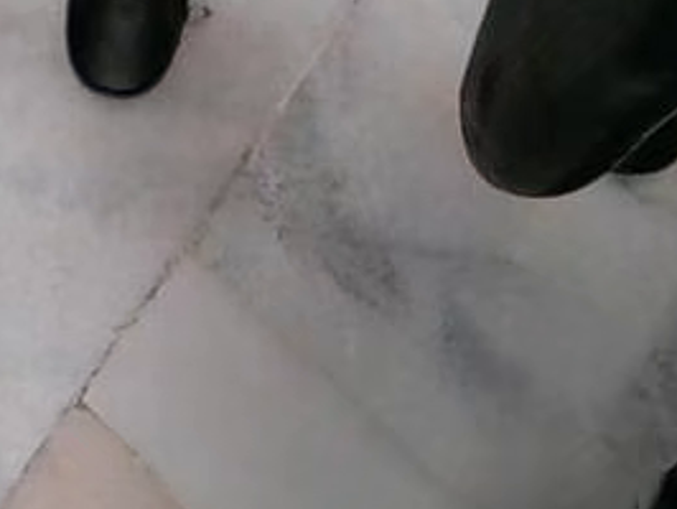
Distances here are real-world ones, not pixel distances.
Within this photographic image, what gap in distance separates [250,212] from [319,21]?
0.407 ft

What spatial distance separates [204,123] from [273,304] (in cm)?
11.7

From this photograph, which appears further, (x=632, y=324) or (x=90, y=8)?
(x=632, y=324)

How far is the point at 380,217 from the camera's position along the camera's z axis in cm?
63.4

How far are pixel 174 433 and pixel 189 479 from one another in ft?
0.097

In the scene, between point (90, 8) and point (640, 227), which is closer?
point (90, 8)

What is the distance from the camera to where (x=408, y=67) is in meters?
0.636

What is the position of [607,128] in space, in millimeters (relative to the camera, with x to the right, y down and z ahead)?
(22, -11, 92)

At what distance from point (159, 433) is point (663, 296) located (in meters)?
0.323

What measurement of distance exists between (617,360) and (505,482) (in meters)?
0.103

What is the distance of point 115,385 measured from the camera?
601mm

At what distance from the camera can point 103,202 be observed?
59.7cm

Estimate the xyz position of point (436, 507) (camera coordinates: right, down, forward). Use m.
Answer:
(0.058, 0.155, 0.645)

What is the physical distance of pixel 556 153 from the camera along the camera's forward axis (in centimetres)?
9.8

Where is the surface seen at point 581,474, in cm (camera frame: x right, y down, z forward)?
(14.7, 13.6, 66.4)

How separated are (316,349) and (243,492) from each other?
98 millimetres

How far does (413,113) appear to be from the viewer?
2.091 ft

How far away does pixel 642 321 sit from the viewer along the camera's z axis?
67.0 cm

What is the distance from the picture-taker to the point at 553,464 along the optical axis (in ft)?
2.166

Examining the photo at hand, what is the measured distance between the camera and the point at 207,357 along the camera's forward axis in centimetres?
61.3
